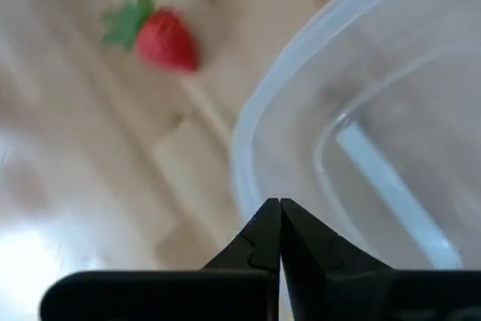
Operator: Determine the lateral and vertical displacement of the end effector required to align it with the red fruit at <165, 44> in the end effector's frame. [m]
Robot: To line the gripper up with the red fruit at <165, 44> in its own frame, it should move 0.06 meters to the left and 0.06 meters up.
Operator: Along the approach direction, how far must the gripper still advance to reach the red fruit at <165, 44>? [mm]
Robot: About 66 millimeters.
